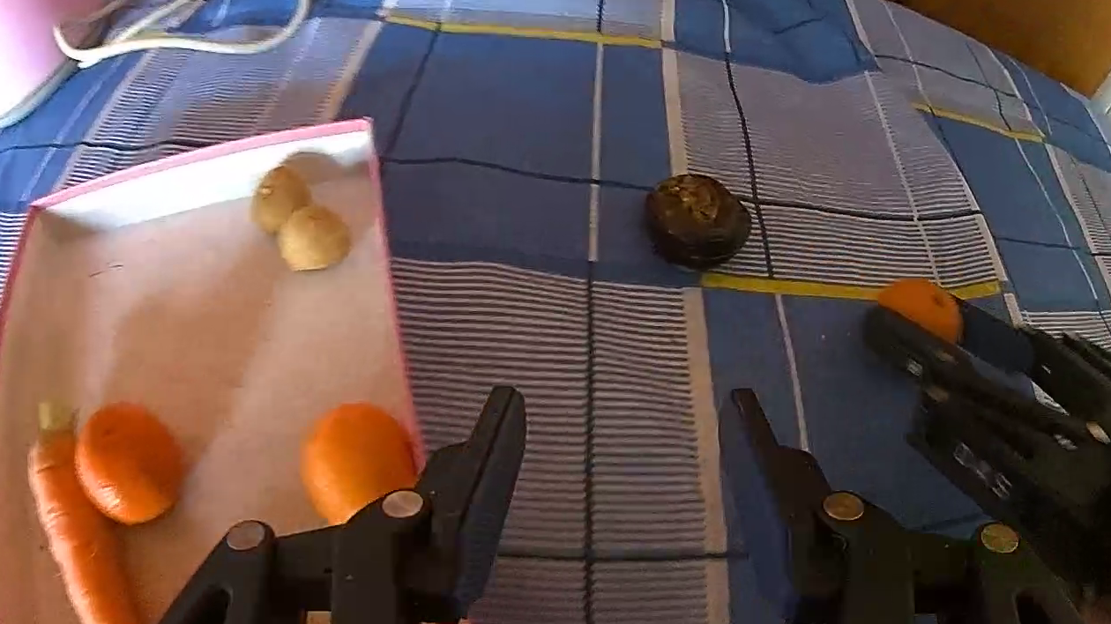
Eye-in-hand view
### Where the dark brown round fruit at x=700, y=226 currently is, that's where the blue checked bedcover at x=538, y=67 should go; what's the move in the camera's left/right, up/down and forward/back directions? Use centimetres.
Right by 7.5 cm, down by 9.0 cm and back by 6.7 cm.

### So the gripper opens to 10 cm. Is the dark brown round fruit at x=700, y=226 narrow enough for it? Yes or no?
Yes.

